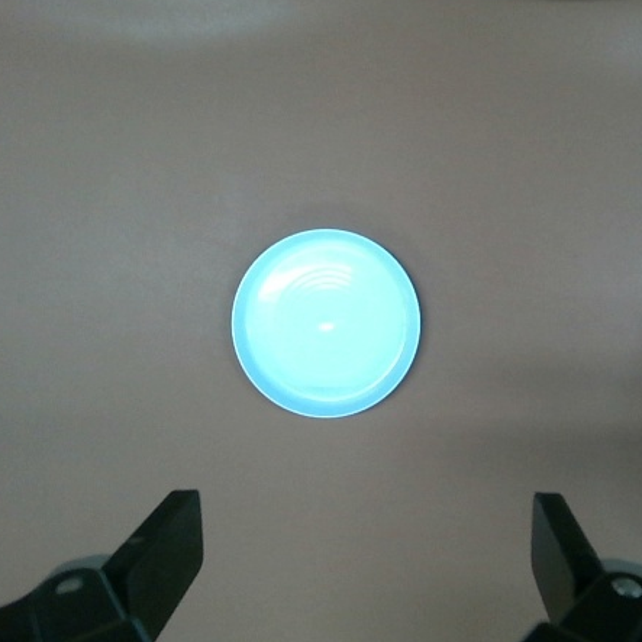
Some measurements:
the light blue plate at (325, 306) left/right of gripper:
Left.
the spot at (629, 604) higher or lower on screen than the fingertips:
Lower.
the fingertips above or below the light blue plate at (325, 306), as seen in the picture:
Below.
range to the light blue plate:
565 mm.
